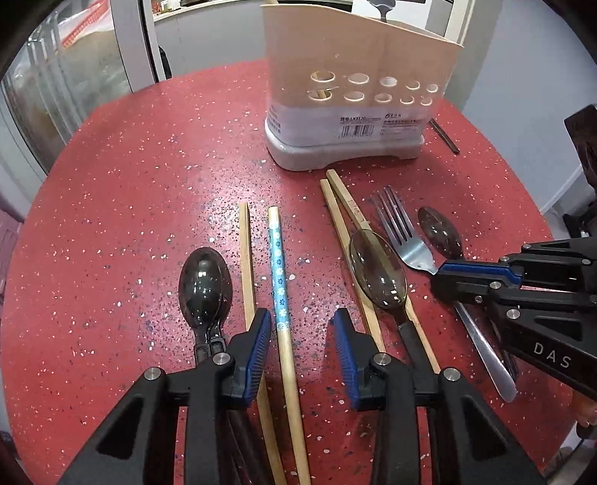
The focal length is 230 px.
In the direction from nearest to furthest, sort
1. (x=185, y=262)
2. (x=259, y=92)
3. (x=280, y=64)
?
(x=280, y=64)
(x=185, y=262)
(x=259, y=92)

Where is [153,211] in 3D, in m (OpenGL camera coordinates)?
(-0.127, 0.028, -0.174)

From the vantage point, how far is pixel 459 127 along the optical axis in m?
0.289

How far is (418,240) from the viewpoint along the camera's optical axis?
0.516 feet

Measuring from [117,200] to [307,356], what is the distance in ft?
0.744

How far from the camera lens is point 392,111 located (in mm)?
147

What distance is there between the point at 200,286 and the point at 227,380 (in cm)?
7.3

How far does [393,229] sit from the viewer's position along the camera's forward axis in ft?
0.546

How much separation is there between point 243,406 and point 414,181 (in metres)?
0.228

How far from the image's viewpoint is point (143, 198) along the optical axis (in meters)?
0.181

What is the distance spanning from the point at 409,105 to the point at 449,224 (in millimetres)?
102

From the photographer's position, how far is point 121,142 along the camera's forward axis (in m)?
0.233

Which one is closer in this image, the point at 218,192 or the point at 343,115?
the point at 343,115

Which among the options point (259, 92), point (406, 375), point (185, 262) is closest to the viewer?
point (406, 375)

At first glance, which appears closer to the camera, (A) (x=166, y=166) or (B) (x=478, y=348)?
(B) (x=478, y=348)

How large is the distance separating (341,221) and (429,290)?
0.274 feet

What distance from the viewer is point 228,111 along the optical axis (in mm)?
257

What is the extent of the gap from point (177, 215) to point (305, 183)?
0.111 meters

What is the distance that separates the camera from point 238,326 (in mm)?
133

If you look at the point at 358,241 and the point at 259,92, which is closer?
the point at 358,241

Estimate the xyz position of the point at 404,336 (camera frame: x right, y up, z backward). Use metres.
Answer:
(0.065, -0.057, -0.123)

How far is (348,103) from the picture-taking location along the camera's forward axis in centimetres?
13.5

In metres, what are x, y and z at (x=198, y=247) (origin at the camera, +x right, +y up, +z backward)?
(-0.073, -0.003, -0.159)
